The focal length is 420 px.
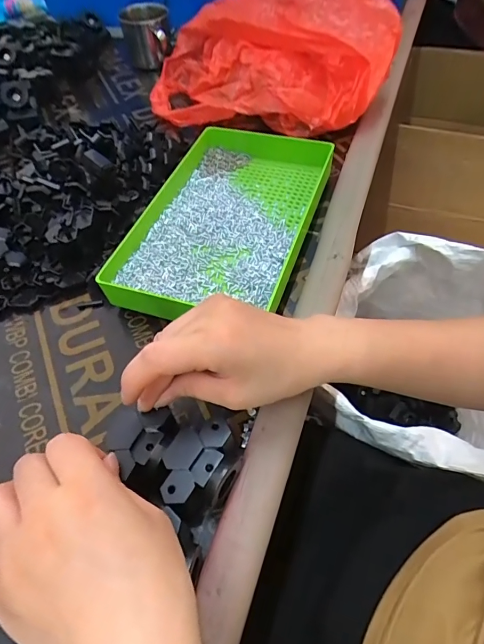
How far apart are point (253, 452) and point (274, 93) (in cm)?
40.3

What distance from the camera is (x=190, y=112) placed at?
1.746 ft

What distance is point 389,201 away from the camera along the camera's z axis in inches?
31.76

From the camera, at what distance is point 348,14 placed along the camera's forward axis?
1.464 feet

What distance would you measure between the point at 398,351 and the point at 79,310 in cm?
27.5

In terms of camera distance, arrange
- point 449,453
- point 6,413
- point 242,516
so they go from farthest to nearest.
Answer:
point 449,453
point 6,413
point 242,516

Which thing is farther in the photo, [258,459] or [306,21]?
[306,21]

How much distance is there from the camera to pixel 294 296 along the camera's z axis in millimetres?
371

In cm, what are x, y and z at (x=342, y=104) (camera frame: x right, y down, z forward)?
(11.4, -24.5, 47.1)

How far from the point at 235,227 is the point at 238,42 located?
0.969 feet

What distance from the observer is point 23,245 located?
402 millimetres

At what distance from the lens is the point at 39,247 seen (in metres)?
0.413

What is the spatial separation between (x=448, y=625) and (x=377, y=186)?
69.7 cm

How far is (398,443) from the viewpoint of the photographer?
1.537 feet

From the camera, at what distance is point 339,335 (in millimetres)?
278

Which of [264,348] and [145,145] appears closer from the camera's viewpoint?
[264,348]

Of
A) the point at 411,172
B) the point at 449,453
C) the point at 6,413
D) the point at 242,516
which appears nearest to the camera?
the point at 242,516

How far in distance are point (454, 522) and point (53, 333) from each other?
362mm

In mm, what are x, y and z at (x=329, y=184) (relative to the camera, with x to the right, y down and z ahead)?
(97, -151, 459)

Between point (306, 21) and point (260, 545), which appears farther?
point (306, 21)

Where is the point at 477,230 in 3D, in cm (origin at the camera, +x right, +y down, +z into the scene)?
(49.0, -19.0, 85.3)

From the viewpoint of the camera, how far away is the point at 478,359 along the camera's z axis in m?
0.315

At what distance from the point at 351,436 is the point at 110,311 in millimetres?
326
